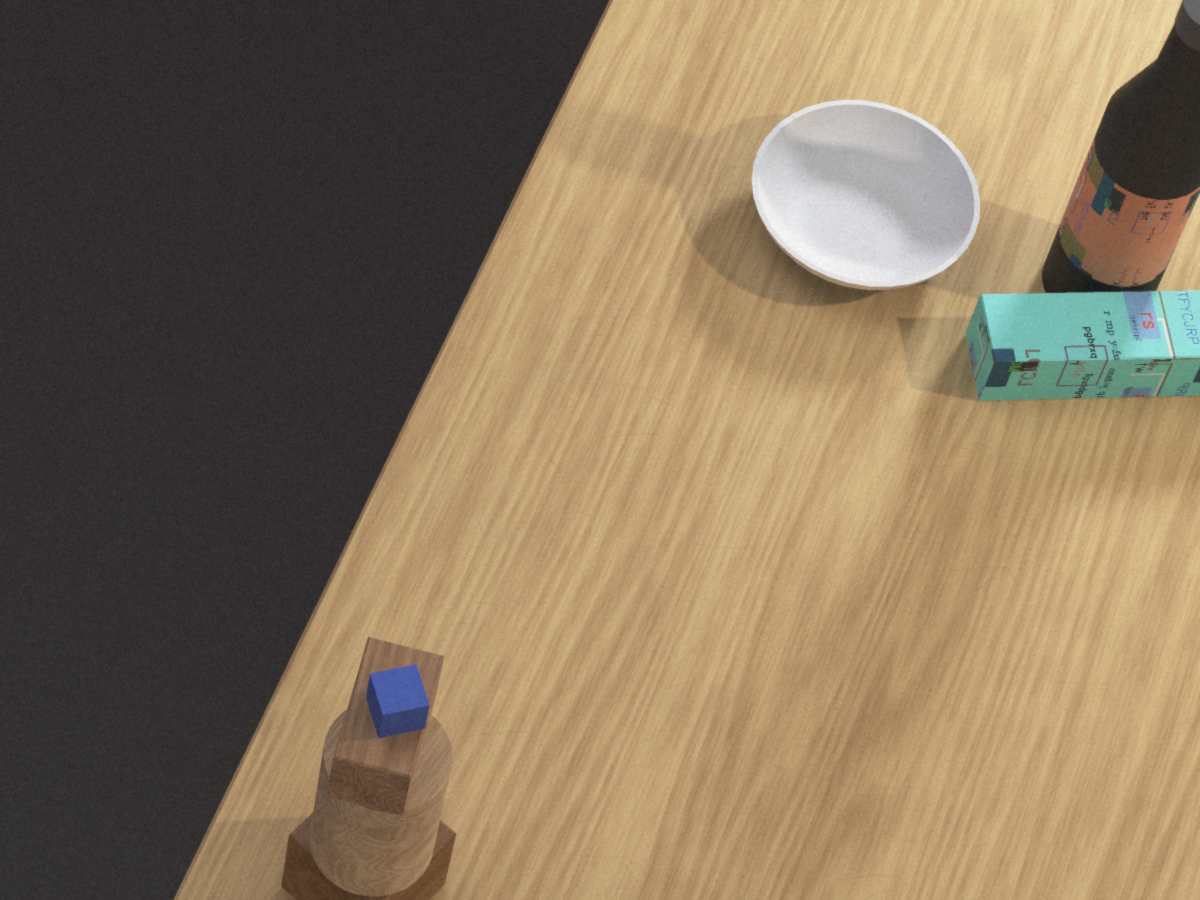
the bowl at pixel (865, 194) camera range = 6.7 feet.
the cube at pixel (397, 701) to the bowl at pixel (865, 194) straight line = 1.8 feet.
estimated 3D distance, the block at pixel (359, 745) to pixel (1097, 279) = 1.8 feet.
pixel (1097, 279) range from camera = 6.5 feet.
